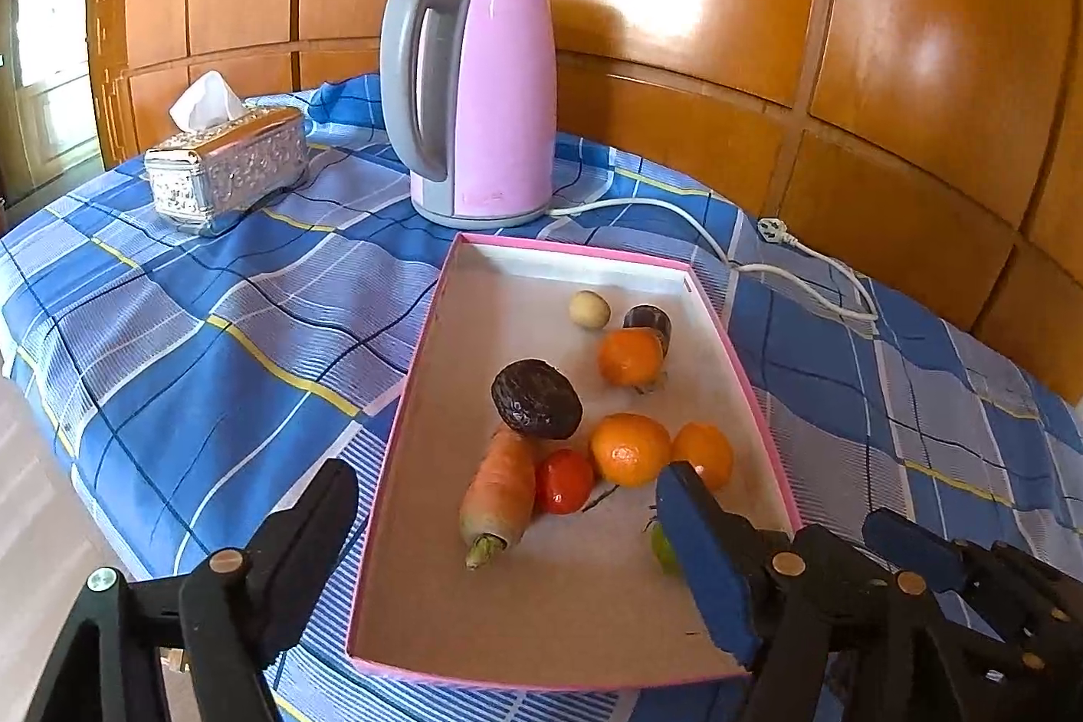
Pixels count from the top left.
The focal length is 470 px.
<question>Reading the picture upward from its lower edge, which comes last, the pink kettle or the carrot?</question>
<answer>The pink kettle.</answer>
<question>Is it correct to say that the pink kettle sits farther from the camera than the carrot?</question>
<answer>Yes.</answer>
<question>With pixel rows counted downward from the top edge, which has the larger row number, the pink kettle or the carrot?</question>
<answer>The carrot.</answer>
